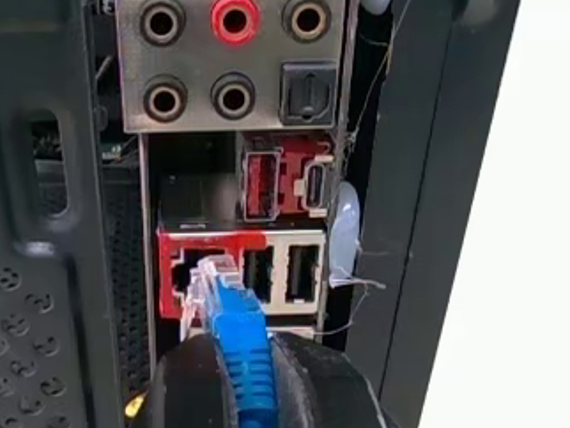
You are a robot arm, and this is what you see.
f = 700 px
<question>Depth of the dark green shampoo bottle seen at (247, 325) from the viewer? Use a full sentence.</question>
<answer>There isn't a dark green shampoo bottle in this view.</answer>
